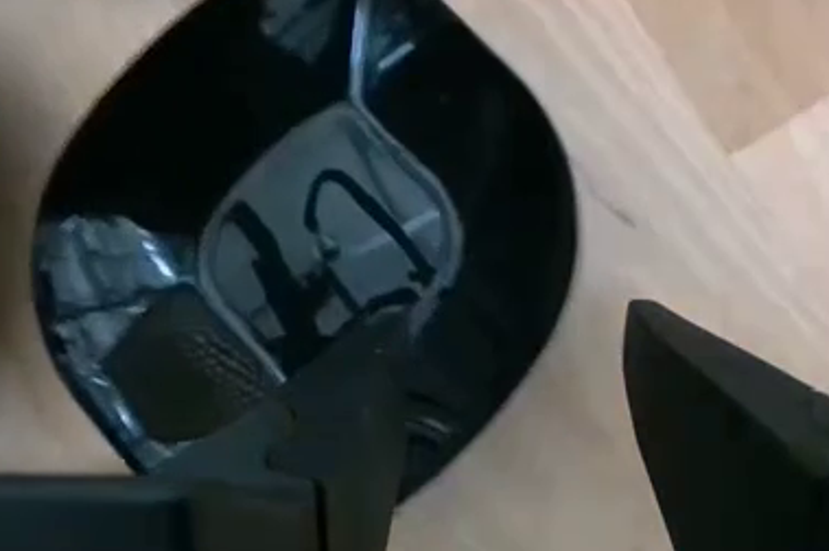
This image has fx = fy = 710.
| gripper-frame vertical shift to the glossy black wavy-edged mini plate at (311, 180) | 0.7 in up |
